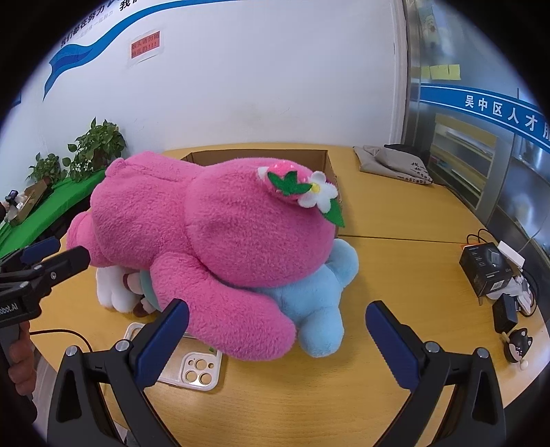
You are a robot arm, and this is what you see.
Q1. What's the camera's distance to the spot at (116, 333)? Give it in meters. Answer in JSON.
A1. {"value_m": 0.224}

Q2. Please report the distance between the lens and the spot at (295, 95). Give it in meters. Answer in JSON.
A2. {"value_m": 0.874}

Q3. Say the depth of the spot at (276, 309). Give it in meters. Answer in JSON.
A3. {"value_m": 0.171}

